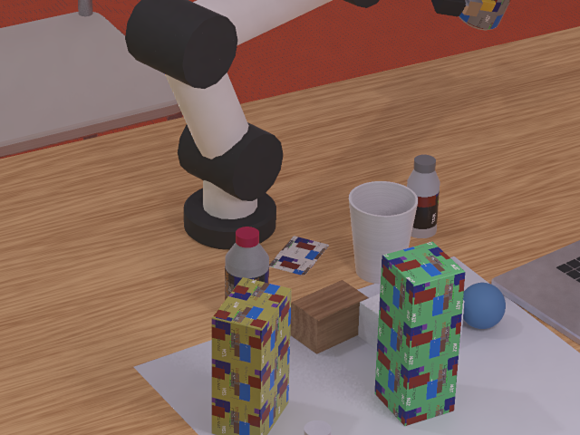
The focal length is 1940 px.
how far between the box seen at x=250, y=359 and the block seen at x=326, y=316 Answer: 0.7 feet
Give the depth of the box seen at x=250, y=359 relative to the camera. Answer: 7.3 feet
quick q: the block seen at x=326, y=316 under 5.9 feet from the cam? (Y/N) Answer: N
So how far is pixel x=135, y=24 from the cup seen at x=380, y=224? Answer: 1.3 feet
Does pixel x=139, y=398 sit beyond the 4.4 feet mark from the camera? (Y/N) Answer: Y
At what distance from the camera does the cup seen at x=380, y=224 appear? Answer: 8.3 feet
